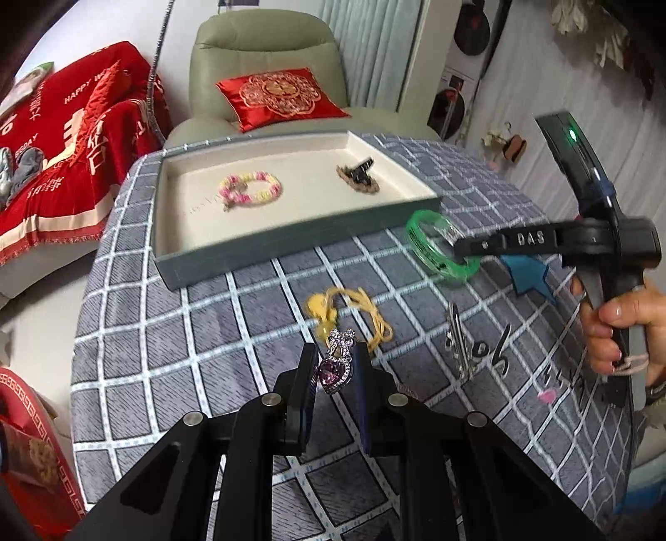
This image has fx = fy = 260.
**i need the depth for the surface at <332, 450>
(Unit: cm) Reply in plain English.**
From where the picture was taken, the surface at <332, 450> is about 12.4 cm away.

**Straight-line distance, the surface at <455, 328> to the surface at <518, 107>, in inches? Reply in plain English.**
The vector from the surface at <455, 328> to the surface at <518, 107> has a length of 99.5 in.

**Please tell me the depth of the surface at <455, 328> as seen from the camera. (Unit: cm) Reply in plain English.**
Seen from the camera, the surface at <455, 328> lies at a depth of 18.7 cm.

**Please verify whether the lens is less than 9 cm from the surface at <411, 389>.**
no

